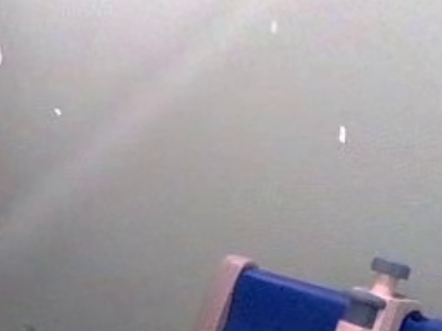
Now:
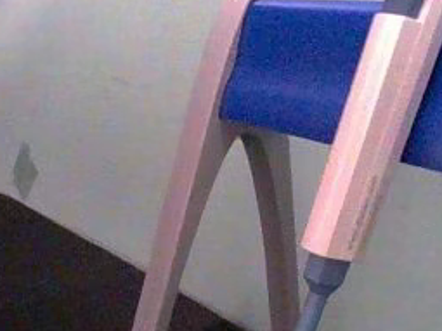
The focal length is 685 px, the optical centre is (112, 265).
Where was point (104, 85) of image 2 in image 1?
[109, 290]
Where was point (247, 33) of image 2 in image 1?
[238, 295]
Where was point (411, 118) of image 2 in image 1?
out of view
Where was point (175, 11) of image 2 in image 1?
[177, 239]
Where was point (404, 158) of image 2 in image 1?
out of view
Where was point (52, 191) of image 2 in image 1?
out of view
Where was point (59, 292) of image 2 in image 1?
out of view
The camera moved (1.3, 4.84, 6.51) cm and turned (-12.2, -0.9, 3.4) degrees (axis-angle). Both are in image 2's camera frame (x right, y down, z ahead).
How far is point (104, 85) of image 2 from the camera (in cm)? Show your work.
Match in image 1: (109, 290)
Lens distortion: small
Corrected for the turn = (109, 290) rotated by (12.2, 0.9, -3.4) degrees = (117, 143)
Parallax in y = 143 − 85 = 58 px
Pixels from centre = 143 − 265 = -122 px
Depth = (focal length × move down − pixels from centre × move ahead) / parallax = (685 × 4.84 − (-122) × 6.51) / 58 = (3315.4 − (-794.22)) / 58 = 4109.62 / 58 = 70.9 cm
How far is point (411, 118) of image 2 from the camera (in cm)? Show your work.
Match in image 1: out of view, so can't triangulate
Depth by eye ≈ 28.1 cm
